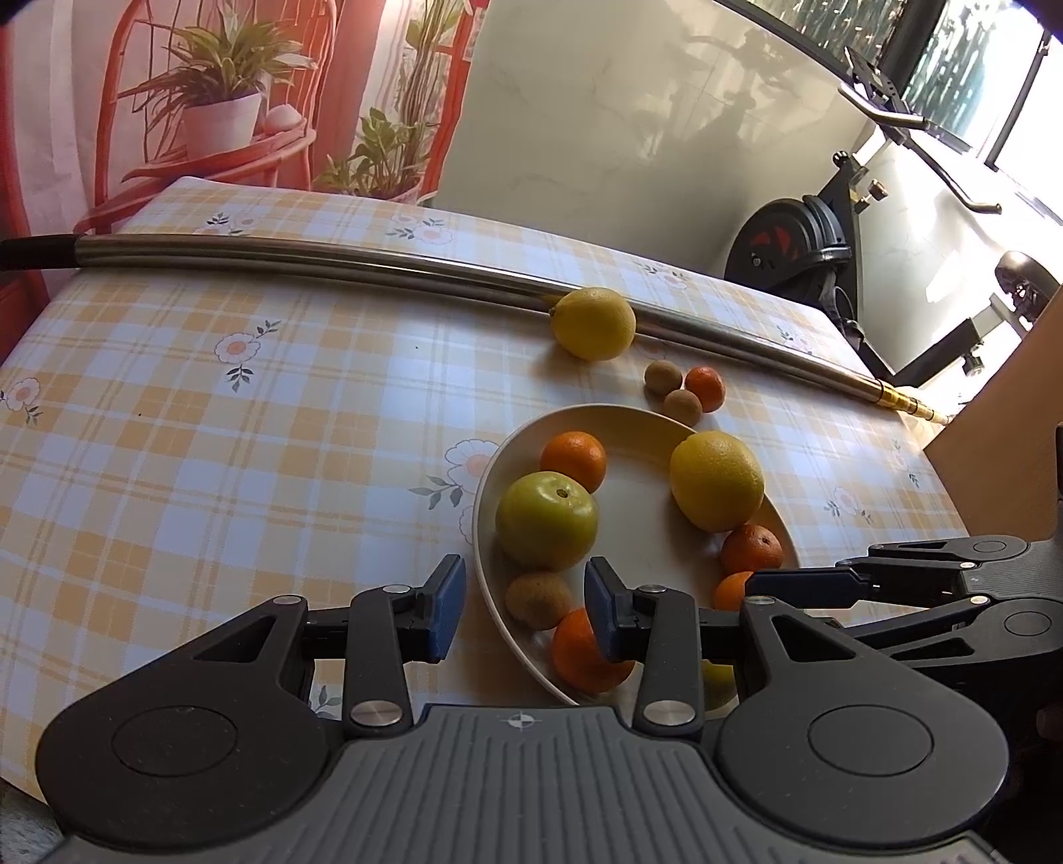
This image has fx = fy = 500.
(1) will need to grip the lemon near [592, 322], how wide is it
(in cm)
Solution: The breadth of the lemon near [592, 322] is about 6.1 centimeters.
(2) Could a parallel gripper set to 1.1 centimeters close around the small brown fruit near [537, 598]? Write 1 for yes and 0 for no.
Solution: 0
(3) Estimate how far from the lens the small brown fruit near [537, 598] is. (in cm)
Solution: Seen from the camera, the small brown fruit near [537, 598] lies at a depth of 20.9 centimeters.
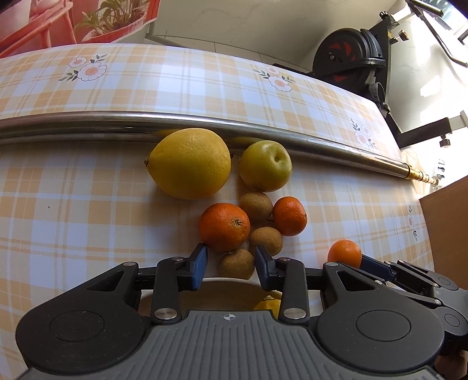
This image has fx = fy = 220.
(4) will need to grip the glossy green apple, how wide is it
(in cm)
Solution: The breadth of the glossy green apple is about 4.6 centimeters.
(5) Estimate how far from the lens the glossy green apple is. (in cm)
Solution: Seen from the camera, the glossy green apple lies at a depth of 17.6 centimeters.
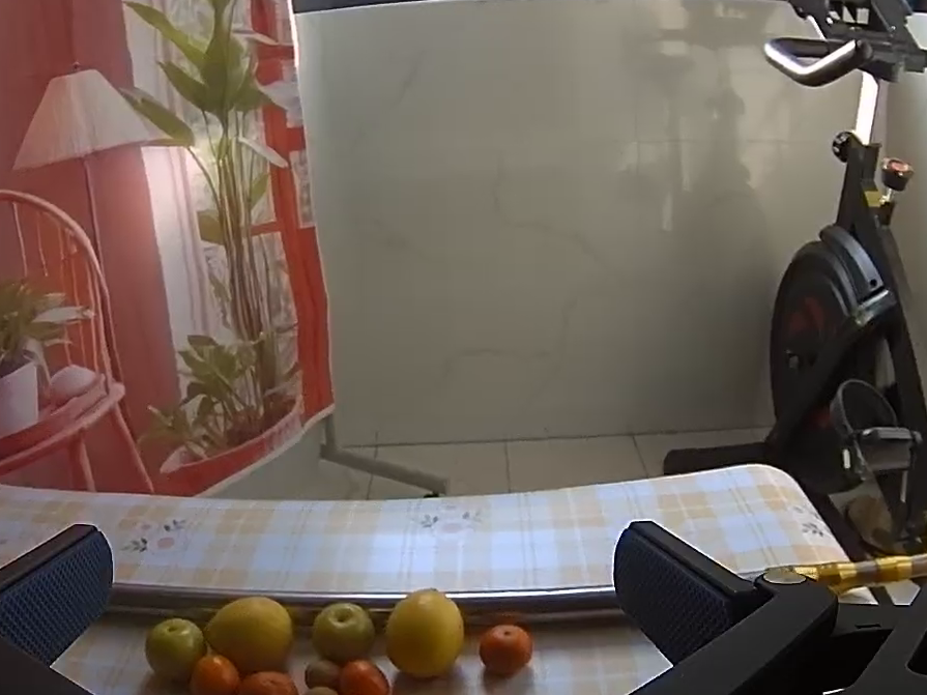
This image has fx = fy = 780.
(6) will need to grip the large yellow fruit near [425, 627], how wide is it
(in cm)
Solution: The breadth of the large yellow fruit near [425, 627] is about 5.4 centimeters.
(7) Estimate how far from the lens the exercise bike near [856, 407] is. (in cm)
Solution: Seen from the camera, the exercise bike near [856, 407] lies at a depth of 85.0 centimeters.
